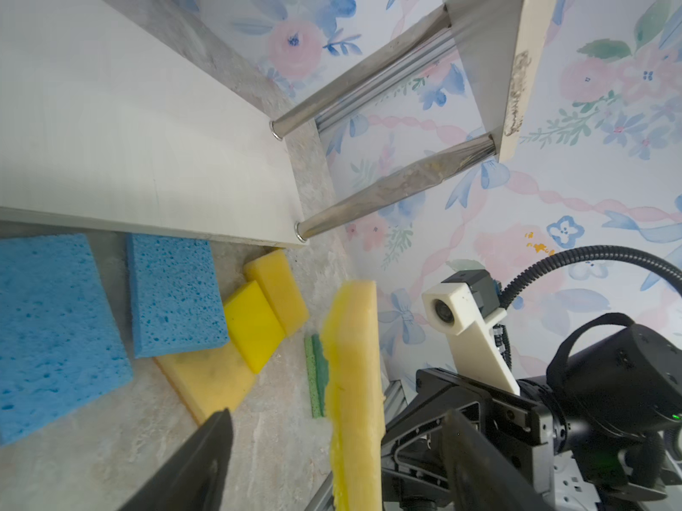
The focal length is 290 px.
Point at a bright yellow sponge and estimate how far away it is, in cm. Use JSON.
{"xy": [267, 270], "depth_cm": 39.9}
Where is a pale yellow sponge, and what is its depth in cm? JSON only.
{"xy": [211, 377], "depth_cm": 28.7}
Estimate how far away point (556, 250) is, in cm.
61.5
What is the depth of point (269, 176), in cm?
40.0
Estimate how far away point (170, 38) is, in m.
0.408
